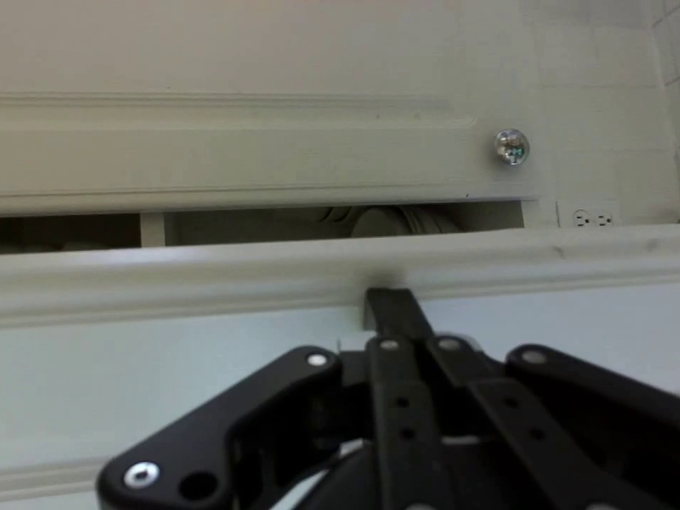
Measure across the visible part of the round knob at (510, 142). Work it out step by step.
Physical span ≈ 3.2 cm
Endpoints: (507, 129), (516, 165)
Span in pixels = √((516 - 507)² + (165 - 129)²) = 37 px
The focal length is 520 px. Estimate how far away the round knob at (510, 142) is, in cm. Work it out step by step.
Depth = focal length × physical span / span in pixels = 520 × 3.2 / 37 = 45.0 cm
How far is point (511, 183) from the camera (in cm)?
43.9
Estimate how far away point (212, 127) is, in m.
0.399
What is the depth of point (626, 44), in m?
0.886
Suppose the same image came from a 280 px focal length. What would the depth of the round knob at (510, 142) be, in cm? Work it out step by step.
Depth = focal length × physical span / span in pixels = 280 × 3.2 / 37 = 24.2 cm
